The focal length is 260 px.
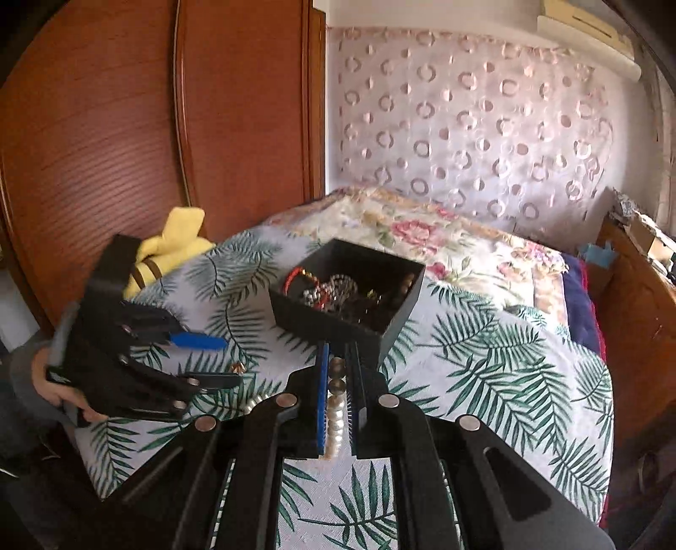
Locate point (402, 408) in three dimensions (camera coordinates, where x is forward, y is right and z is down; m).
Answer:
(0.072, 0.020, 0.037)

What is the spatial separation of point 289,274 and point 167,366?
17.9 centimetres

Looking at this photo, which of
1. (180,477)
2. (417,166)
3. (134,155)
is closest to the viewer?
(180,477)

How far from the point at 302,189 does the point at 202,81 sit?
0.838 metres

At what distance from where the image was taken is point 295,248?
1.443 ft

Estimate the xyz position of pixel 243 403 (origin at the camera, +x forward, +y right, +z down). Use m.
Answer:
(0.214, -0.088, 0.110)

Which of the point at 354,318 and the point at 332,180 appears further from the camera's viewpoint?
the point at 332,180

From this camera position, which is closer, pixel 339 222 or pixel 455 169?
pixel 339 222

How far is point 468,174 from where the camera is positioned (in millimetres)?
1679

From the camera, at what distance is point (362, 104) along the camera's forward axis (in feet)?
5.884

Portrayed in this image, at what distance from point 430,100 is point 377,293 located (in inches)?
76.65

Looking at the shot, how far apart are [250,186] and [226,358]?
1002 mm

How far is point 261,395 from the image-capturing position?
0.732ft

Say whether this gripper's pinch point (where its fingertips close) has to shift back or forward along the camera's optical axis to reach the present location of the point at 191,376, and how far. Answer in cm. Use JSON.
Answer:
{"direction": "forward", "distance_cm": 5.4}

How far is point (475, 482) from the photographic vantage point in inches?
1.68

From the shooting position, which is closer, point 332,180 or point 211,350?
point 211,350

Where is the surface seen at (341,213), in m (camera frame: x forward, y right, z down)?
(1.200, 0.022, -0.339)

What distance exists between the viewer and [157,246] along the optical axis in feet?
1.847

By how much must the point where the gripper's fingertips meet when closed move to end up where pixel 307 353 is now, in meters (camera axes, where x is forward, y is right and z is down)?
(0.136, -0.032, 0.035)

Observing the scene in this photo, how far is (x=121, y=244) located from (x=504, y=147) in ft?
6.891

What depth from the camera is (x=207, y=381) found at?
0.621 feet

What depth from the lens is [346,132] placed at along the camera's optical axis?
6.605 ft

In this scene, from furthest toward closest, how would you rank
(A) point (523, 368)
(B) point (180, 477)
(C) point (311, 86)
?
(C) point (311, 86)
(A) point (523, 368)
(B) point (180, 477)

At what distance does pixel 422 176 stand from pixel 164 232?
1.903 m

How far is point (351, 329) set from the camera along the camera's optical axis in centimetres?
22.1

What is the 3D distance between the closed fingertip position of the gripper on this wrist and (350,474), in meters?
0.117

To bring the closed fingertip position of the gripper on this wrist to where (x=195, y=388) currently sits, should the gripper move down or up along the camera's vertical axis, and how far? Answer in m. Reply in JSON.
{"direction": "down", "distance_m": 0.045}
